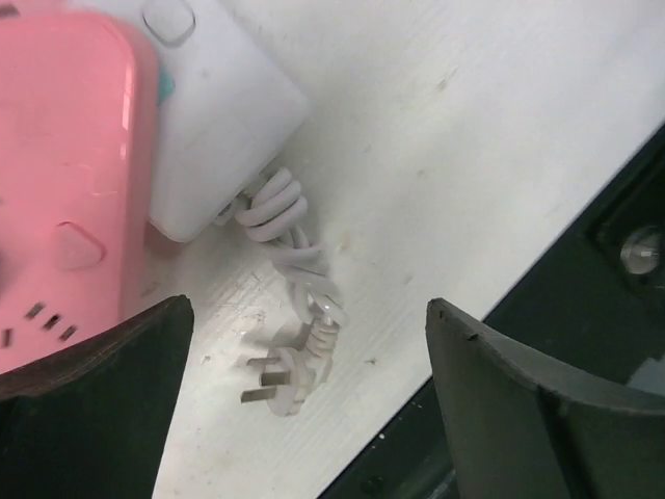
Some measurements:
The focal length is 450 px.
Which of these is closer to the viewer: the socket @ x=217, y=125 or the pink outlet @ x=9, y=156? Pretty sure it's the pink outlet.
How far is the point at x=112, y=63 from where the picture was taken? I need it in m. Maybe 0.126 m.
State how much farther from the camera the point at x=320, y=385 is than the point at x=106, y=176. I need it in m. 0.113 m behind.
The point at x=631, y=171 — depth? I need it in m. Looks like 0.271 m.
How far away from the viewer does the point at x=18, y=385 sit? I need it in m. It's 0.075 m away.
Check: the point at x=472, y=246 nearer than 0.6 m to camera? Yes.
Is the camera more than 0.1 m away from the point at x=388, y=232? Yes.
How far apart, point to point, are the pink outlet @ x=9, y=156 and the socket @ x=217, y=125? I need it in m. That's roughly 0.069 m.
